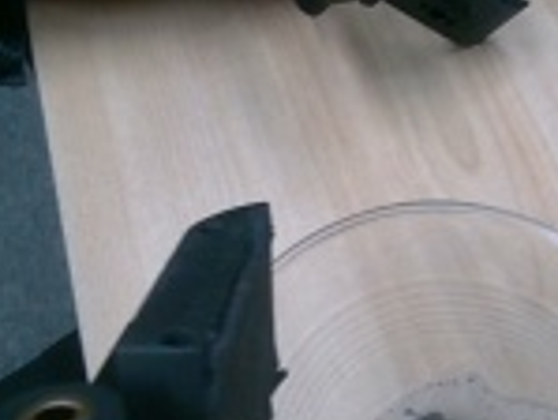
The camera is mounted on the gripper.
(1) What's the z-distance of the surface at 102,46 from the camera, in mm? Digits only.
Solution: 306
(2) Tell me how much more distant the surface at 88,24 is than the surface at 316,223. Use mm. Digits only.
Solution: 71
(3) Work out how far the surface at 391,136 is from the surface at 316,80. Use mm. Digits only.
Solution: 36
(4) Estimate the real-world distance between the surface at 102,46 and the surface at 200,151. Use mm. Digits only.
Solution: 67
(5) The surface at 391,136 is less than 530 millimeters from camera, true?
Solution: Yes
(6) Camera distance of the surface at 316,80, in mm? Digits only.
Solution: 271
